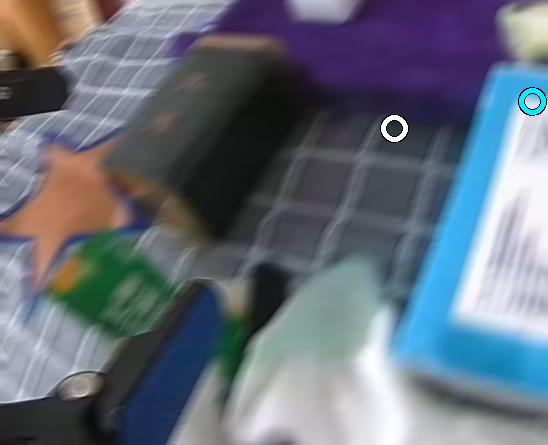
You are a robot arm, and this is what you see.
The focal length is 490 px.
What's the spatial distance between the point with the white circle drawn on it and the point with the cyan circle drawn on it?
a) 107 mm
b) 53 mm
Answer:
a
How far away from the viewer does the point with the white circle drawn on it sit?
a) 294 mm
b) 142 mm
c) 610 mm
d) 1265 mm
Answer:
a
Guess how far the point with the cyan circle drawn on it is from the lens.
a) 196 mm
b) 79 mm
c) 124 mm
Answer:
a
